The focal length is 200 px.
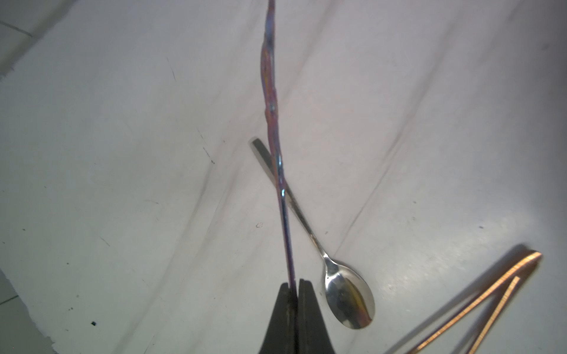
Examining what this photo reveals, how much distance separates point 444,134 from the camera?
0.147 meters

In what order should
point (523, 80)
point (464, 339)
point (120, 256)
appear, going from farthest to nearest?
point (120, 256), point (464, 339), point (523, 80)

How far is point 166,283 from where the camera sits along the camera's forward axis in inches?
7.28

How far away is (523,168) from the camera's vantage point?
144 millimetres

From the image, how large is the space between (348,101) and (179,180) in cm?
15.1

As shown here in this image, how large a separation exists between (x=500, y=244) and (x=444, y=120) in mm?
101

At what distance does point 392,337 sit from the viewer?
0.171 m

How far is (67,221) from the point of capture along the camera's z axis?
0.612 ft

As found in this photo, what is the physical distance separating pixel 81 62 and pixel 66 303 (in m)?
0.216

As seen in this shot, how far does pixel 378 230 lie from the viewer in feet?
0.526

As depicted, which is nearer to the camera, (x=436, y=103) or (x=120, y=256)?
(x=436, y=103)

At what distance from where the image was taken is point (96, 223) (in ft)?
0.603

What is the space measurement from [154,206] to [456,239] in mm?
252

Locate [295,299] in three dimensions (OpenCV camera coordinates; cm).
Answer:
(0.1, 4.4, 7.7)

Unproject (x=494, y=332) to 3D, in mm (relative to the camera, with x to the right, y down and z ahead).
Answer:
(165, 119, 162)

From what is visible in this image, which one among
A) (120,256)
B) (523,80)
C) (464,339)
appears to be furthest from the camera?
(120,256)

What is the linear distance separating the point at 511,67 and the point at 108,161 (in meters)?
0.321

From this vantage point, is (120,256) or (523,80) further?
(120,256)

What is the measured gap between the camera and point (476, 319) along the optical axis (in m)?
0.162

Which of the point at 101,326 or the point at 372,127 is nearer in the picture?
the point at 372,127

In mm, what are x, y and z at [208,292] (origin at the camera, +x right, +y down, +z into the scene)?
(-78, 98, 182)

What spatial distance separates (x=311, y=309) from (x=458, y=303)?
0.169 meters

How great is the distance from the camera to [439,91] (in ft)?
0.470
